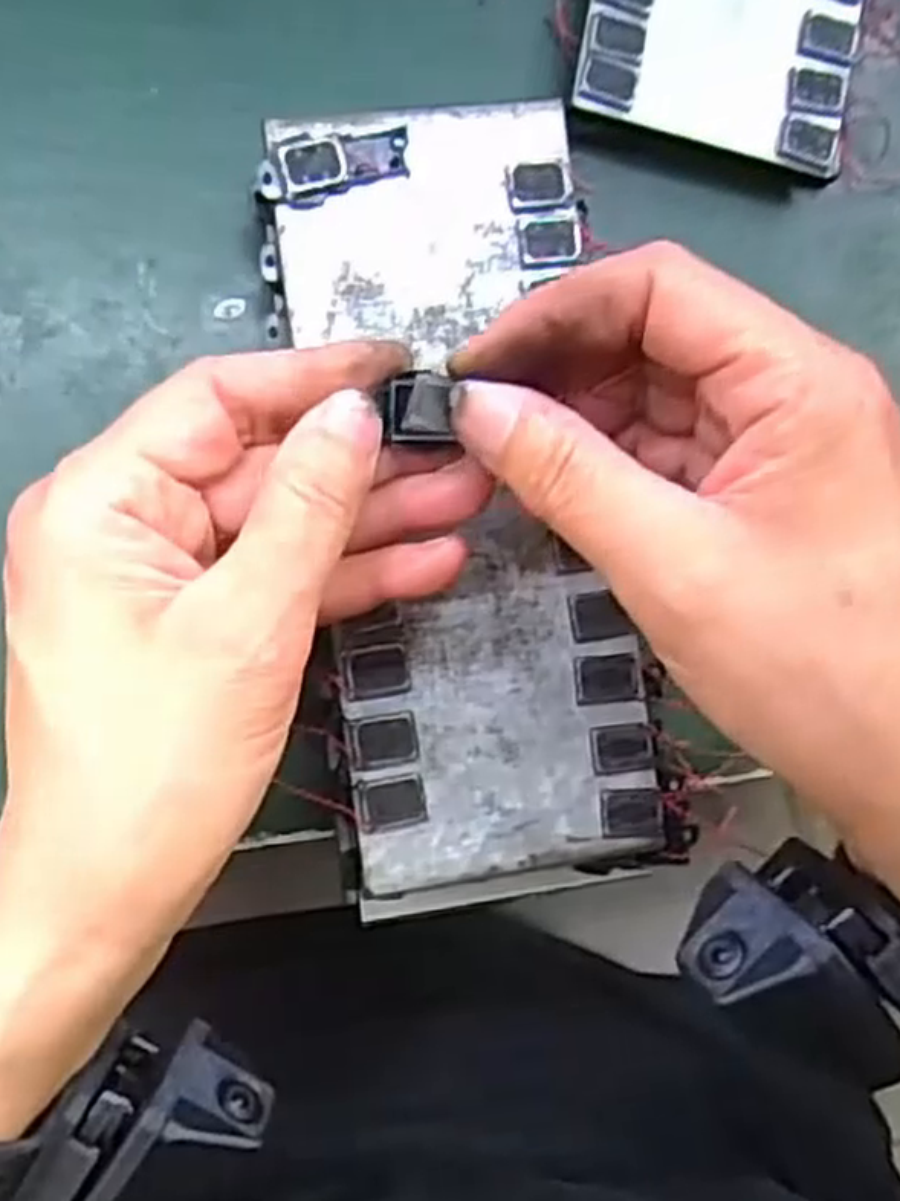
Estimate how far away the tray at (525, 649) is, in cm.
30.4
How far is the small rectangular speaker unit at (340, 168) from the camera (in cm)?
29.7
